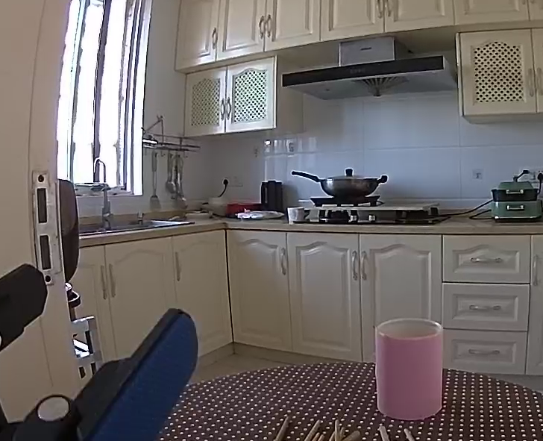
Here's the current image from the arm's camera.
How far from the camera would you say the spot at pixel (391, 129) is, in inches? It's roughly 96.3 in from the lens.
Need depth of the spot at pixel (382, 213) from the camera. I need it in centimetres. 217.2 cm or so.
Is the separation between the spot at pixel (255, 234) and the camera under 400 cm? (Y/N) Y
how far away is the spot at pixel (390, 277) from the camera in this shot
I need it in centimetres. Somewhere near 201.5 cm.
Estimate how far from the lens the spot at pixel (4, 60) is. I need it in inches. The camera is 17.7 in from the spot at pixel (4, 60).
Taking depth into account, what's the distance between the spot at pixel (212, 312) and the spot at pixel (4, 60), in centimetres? Around 205.0 cm, point to point.
